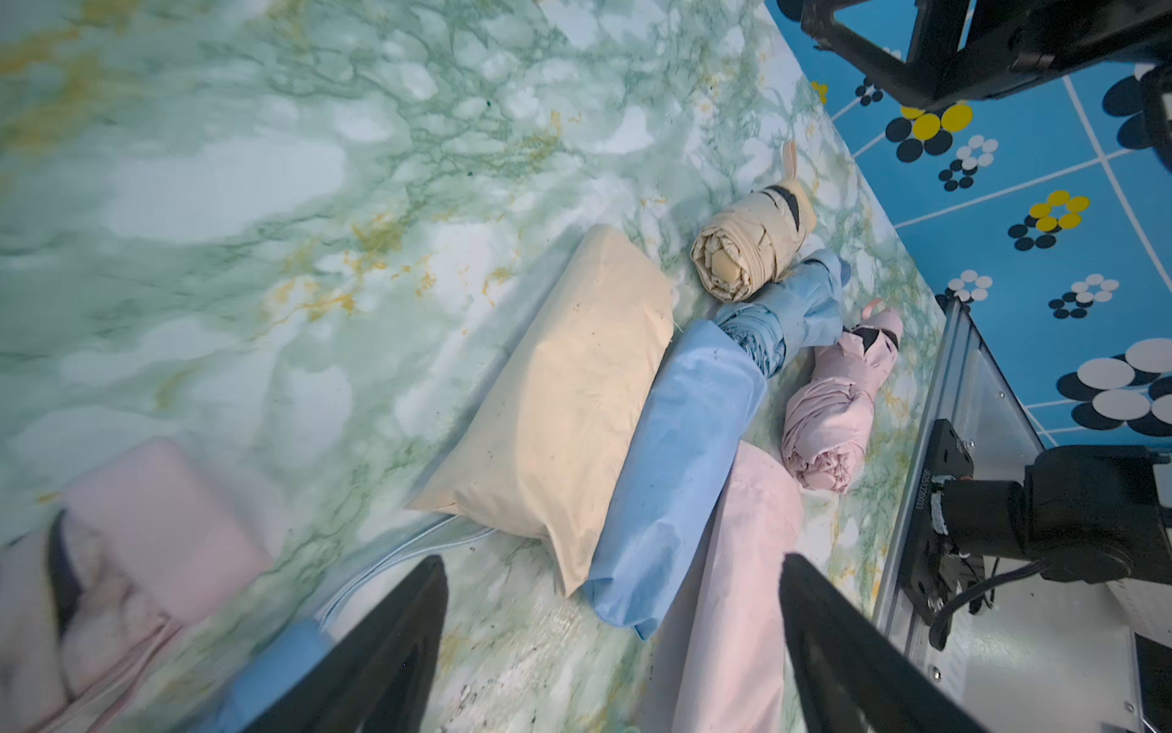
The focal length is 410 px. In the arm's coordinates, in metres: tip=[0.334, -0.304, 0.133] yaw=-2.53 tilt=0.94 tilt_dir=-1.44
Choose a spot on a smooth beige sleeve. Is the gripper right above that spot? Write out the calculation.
Smooth beige sleeve: at (527, 477)
Where the gripper would land: (471, 536)
Offset right in the image ≈ 0.013 m
Offset up in the image ≈ 0.024 m
Image right, in the arm's axes = (cos(yaw), sin(yaw)) = (cos(-2.53), sin(-2.53)) = (-0.819, -0.574)
Image up, in the arm's axes = (-sin(yaw), cos(yaw)) = (0.574, -0.819)
Move = offset right * image right + offset up * image up = 0.013 * (-0.819, -0.574) + 0.024 * (0.574, -0.819) = (0.003, -0.027) m
Target = tip + move = (0.334, -0.304) + (0.003, -0.027) = (0.337, -0.331) m
Length of the move = sqrt(0.003^2 + (-0.027)^2) = 0.027 m
Lined up (within 0.02 m)? 0.027 >= 0.02, so no
